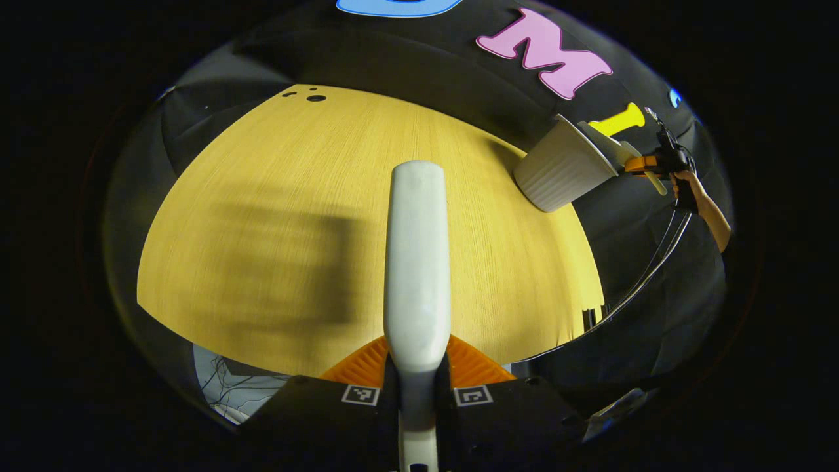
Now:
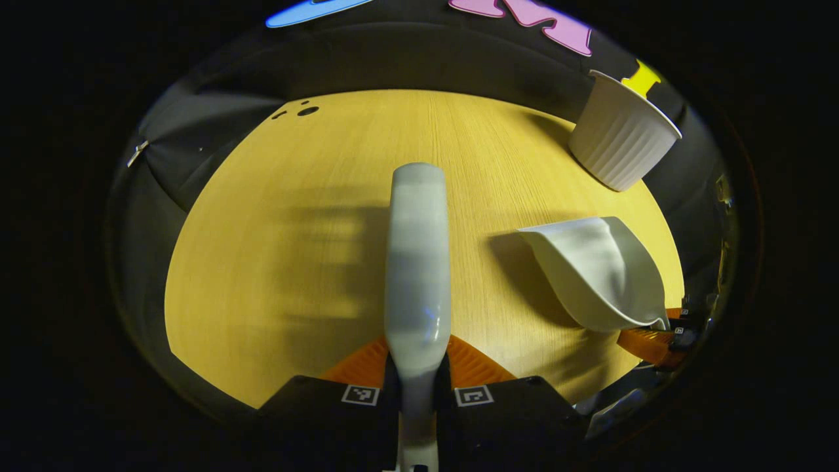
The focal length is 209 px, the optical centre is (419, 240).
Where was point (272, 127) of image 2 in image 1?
[281, 104]
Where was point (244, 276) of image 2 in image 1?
[259, 218]
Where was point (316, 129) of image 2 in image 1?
[320, 117]
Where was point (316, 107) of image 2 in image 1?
[323, 96]
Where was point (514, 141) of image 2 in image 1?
[470, 160]
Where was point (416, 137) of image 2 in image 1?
[401, 144]
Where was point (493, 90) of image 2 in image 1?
[468, 115]
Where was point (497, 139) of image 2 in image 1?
[458, 157]
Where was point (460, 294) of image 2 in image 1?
hidden
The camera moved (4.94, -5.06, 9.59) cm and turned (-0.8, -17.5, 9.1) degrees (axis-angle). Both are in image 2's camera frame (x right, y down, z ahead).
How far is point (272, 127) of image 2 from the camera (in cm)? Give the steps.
In image 1: (281, 104)
Lens distortion: too large to triangulate
Estimated depth ≈ 30.2 cm
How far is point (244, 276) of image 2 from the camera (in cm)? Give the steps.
In image 1: (259, 218)
Lens distortion: too large to triangulate
Estimated depth ≈ 15.7 cm
